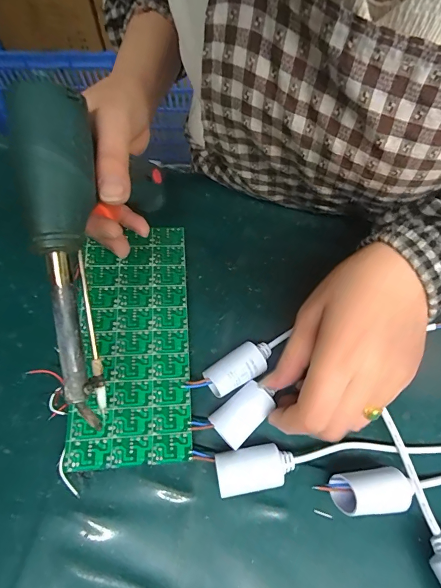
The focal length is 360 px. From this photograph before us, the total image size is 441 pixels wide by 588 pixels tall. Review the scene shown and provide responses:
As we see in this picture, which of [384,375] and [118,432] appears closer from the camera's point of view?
[384,375]

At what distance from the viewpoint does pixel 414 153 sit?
0.188 meters

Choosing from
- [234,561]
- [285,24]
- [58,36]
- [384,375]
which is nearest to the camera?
[285,24]

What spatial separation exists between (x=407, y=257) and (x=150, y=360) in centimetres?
18.9

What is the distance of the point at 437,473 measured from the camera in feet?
0.817

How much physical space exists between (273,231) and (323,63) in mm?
162

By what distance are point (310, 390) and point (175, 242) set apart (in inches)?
6.83

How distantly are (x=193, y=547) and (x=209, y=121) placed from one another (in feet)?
0.922

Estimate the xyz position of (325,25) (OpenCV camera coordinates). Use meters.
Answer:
(0.048, -0.123, 0.166)

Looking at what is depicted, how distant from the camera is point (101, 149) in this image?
217 mm

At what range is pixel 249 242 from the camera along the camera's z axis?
330 mm

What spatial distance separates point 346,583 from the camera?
9.03 inches

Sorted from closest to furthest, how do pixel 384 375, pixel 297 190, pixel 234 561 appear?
1. pixel 384 375
2. pixel 234 561
3. pixel 297 190

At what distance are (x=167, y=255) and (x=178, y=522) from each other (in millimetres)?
199

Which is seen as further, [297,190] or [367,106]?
[297,190]

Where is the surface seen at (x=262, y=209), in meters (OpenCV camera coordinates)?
(0.040, -0.080, 0.341)

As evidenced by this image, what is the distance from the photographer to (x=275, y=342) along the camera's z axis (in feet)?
0.922

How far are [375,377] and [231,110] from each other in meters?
0.180

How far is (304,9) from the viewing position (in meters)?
0.167

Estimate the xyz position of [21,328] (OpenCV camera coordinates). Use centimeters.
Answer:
(-16.2, 2.8, 29.5)

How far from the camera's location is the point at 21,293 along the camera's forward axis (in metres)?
0.309

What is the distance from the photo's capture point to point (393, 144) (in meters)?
0.188

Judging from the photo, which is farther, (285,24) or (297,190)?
(297,190)
